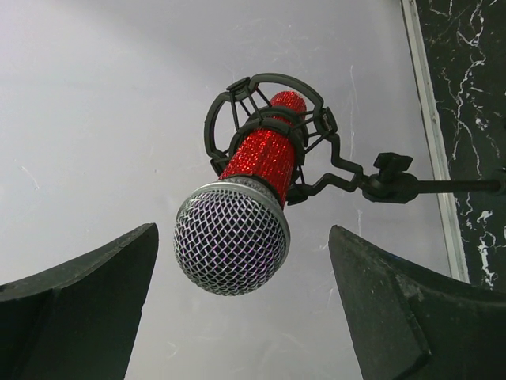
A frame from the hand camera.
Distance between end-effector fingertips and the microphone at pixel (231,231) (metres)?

0.030

